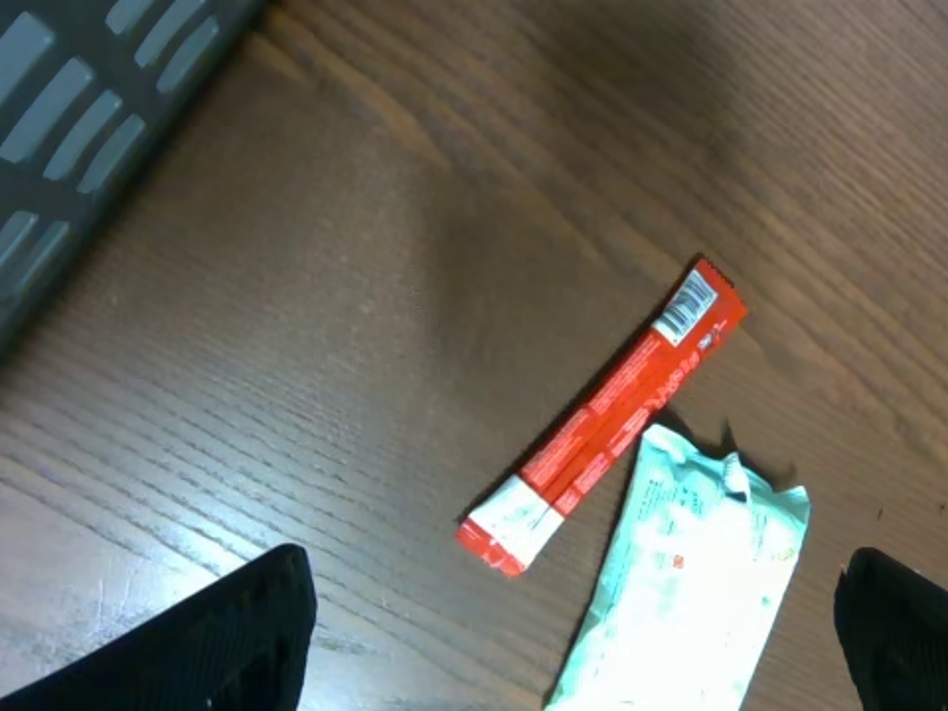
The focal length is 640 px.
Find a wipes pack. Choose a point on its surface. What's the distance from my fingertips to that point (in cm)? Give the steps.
Where the fingertips would meet: pixel (565, 583), depth ≈ 9.5 cm
Wipes pack: pixel (710, 534), depth ≈ 25.6 cm
Ahead = object depth - fingertip depth = 25.6 - 9.5 = 16.1 cm
Right of the fingertips ≈ 5.6 cm
Down from the fingertips ≈ 3.7 cm
Distance = √(ahead² + right² + down²) = √(16.1² + 5.6² + 3.7²) = 17.4 cm
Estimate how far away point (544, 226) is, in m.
0.27
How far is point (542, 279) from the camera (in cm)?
26.7
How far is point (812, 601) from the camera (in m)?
0.30
